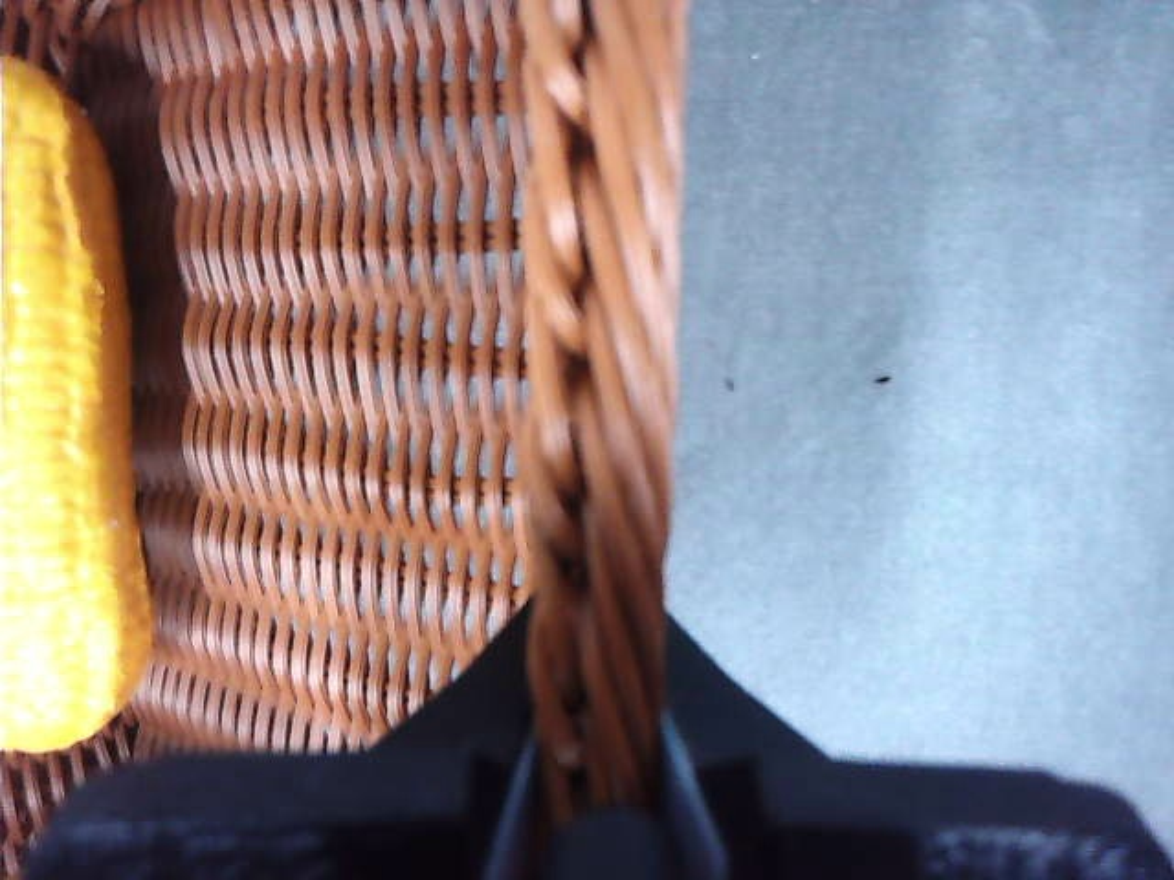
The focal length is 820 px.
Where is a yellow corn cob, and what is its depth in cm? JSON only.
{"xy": [65, 422], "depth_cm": 18.7}
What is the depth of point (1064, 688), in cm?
30.1
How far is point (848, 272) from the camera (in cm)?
29.2
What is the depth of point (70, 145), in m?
0.188
